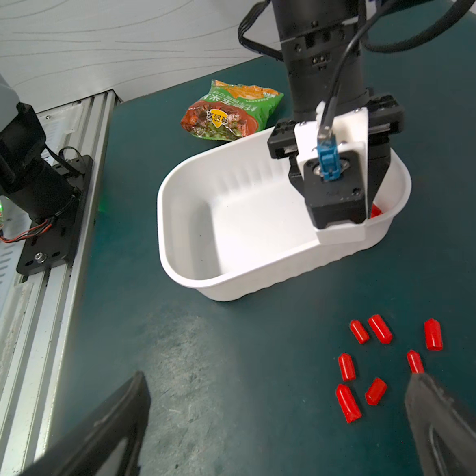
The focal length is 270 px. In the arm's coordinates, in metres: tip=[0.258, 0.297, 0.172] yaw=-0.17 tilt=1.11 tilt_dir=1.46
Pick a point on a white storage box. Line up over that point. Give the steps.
White storage box: at (238, 241)
Going straight down, the gripper lands at: (297, 432)
Offset right in the image ≈ -0.064 m
Offset up in the image ≈ 0.184 m
Image right, in the arm's axes = (cos(yaw), sin(yaw)) = (cos(-0.17), sin(-0.17)) = (0.986, -0.169)
Image up, in the arm's axes = (-sin(yaw), cos(yaw)) = (0.169, 0.986)
Move = offset right × image right + offset up × image up = -0.064 × (0.986, -0.169) + 0.184 × (0.169, 0.986) = (-0.032, 0.192) m
Goal = tip + move = (0.258, 0.297) + (-0.032, 0.192) = (0.226, 0.489) m
Distance to move = √((-0.032)² + 0.192²) = 0.195 m
Lined up before the move (within 0.02 m)? 0.195 ≥ 0.02, so no
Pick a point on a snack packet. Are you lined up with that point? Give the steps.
Snack packet: at (230, 114)
Going straight down, the gripper lands at: (297, 432)
Offset right in the image ≈ -0.080 m
Offset up in the image ≈ 0.363 m
Image right, in the arm's axes = (cos(yaw), sin(yaw)) = (cos(-0.17), sin(-0.17)) = (0.986, -0.169)
Image up, in the arm's axes = (-sin(yaw), cos(yaw)) = (0.169, 0.986)
Move = offset right × image right + offset up × image up = -0.080 × (0.986, -0.169) + 0.363 × (0.169, 0.986) = (-0.018, 0.371) m
Goal = tip + move = (0.258, 0.297) + (-0.018, 0.371) = (0.240, 0.668) m
Distance to move = √((-0.018)² + 0.371²) = 0.371 m
Lined up (within 0.02 m)? 0.371 ≥ 0.02, so no
